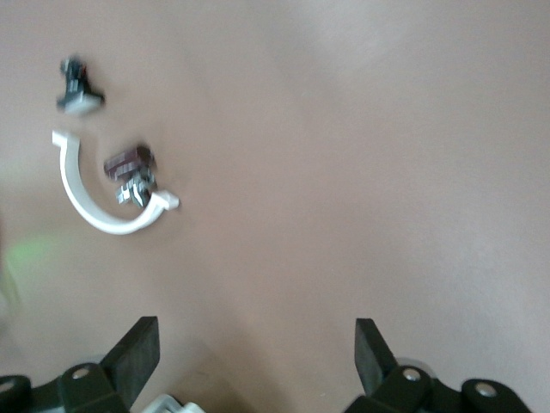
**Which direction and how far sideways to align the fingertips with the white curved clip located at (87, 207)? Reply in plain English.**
The lateral offset of the white curved clip located at (87, 207) from the gripper fingertips is 26.2 cm to the left.

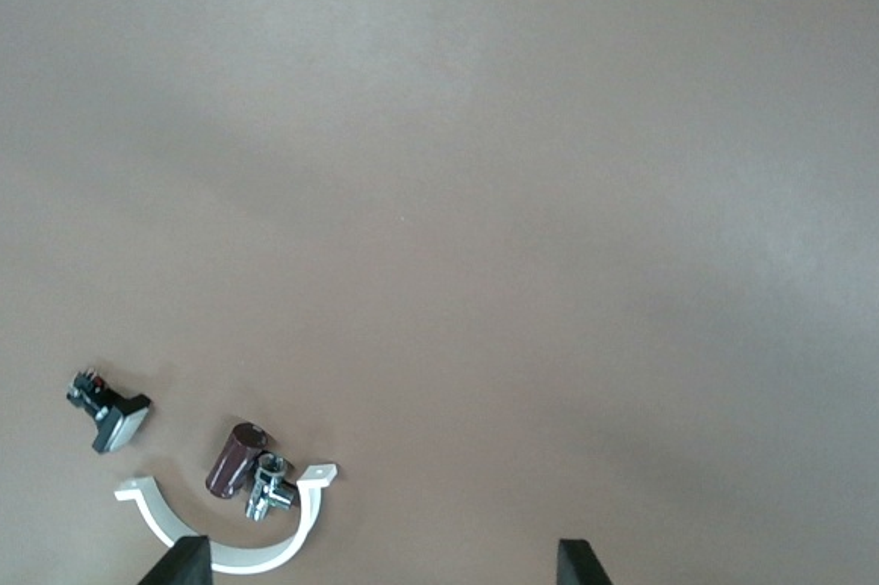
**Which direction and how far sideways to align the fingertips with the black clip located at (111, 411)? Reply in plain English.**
The lateral offset of the black clip located at (111, 411) from the gripper fingertips is 24.2 cm to the left.

